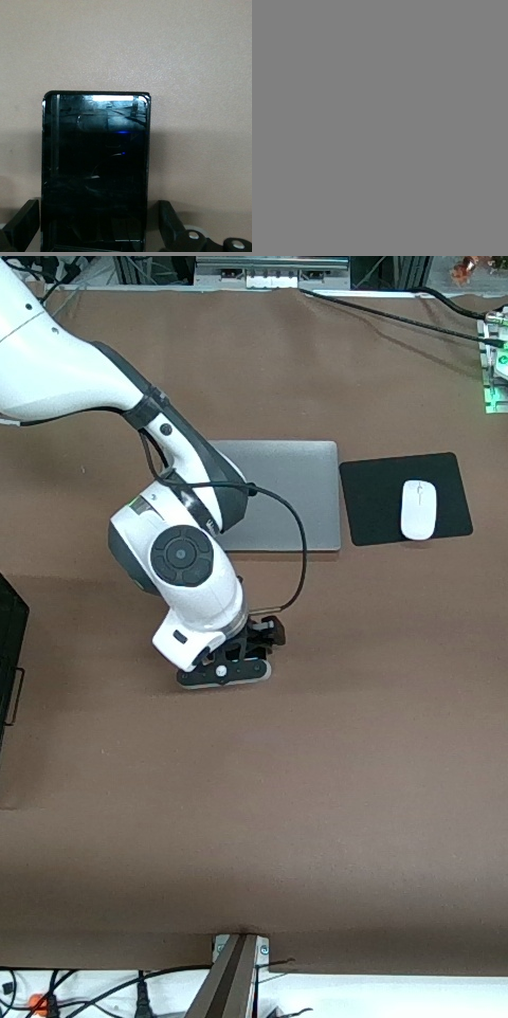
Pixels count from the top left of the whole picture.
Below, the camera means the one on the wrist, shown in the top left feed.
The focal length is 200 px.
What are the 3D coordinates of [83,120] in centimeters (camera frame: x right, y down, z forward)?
(-2.6, -0.3, 12.4)

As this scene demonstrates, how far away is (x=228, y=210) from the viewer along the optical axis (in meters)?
0.14

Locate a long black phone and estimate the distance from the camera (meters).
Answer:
(96, 173), 0.125 meters

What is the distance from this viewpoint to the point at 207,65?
0.451ft

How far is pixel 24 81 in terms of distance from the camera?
0.451 feet

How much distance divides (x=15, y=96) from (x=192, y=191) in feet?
0.46

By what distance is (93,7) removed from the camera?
5.29 inches

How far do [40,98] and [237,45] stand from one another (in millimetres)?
136

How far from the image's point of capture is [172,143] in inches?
5.53

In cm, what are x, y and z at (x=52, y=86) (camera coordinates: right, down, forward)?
(-5.1, -2.7, 13.8)

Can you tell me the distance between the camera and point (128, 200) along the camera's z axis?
12.7 centimetres

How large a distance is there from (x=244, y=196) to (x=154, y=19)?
13.3 cm

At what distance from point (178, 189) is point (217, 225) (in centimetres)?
3.7

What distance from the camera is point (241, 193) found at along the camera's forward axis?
143mm

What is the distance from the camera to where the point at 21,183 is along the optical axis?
0.14m
